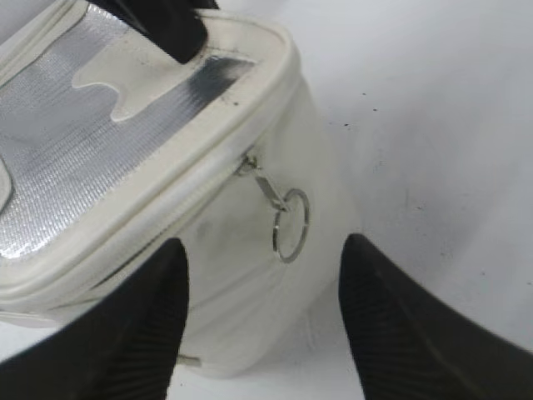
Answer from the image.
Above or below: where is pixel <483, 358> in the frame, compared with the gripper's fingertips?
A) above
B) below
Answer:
B)
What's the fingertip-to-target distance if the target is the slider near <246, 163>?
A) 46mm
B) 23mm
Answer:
A)
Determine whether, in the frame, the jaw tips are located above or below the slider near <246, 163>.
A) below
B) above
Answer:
A)
